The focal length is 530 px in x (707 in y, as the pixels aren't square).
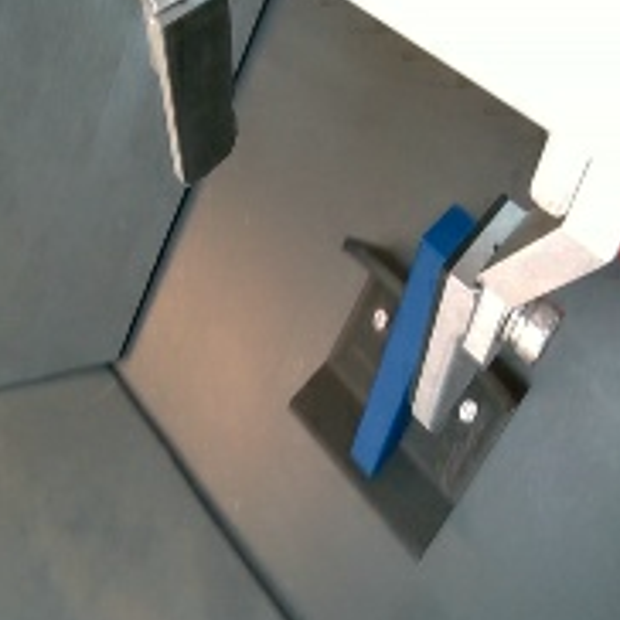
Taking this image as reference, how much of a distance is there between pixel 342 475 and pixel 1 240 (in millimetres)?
325

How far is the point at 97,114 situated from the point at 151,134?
4.4 centimetres

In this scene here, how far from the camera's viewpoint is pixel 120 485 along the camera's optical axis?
1.493 ft

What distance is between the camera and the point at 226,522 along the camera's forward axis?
17.78 inches

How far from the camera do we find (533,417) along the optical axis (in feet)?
1.129

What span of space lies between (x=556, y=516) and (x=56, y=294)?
0.421 m

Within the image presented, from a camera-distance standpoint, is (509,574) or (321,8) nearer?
(509,574)

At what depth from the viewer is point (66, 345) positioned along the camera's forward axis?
0.486 m

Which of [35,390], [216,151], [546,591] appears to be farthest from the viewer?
[35,390]

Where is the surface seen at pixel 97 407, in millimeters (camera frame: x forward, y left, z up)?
(488, 201, -69)

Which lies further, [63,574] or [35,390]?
[35,390]

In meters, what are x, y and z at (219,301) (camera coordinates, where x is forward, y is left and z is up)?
(0.452, 0.077, 0.005)

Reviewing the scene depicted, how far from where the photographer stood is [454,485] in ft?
1.175

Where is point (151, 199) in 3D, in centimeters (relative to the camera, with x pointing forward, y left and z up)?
(45.5, 13.6, 7.1)

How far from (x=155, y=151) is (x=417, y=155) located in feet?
0.701

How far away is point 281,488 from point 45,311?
0.809ft

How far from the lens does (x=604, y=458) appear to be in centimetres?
32.6

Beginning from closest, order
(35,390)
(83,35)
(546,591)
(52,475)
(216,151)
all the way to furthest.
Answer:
1. (216,151)
2. (546,591)
3. (83,35)
4. (52,475)
5. (35,390)

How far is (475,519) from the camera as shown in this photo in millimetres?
359

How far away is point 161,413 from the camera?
0.482 m

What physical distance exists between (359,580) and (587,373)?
0.636ft

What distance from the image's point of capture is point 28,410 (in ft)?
1.578

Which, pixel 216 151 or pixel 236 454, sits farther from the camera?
pixel 236 454
